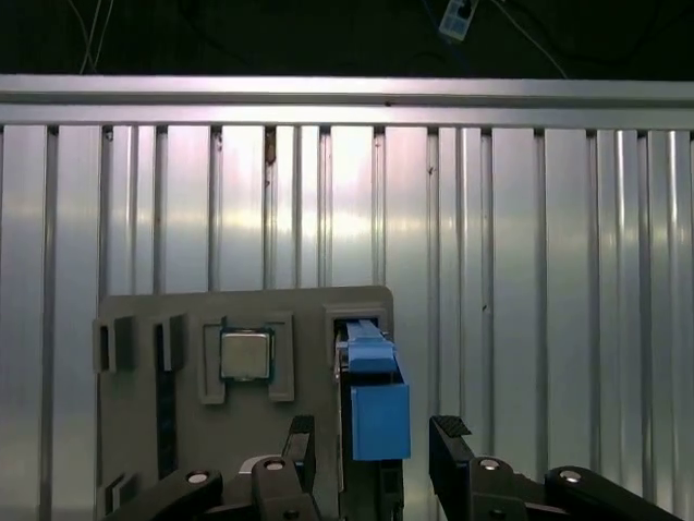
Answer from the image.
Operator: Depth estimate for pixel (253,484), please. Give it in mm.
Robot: 102 mm
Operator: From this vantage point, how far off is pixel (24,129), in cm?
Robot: 31.3 cm
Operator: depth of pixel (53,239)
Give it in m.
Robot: 0.314 m
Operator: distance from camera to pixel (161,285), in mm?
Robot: 313 mm
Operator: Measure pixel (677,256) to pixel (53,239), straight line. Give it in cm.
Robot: 46.2 cm
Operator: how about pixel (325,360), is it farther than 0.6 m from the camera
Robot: nope
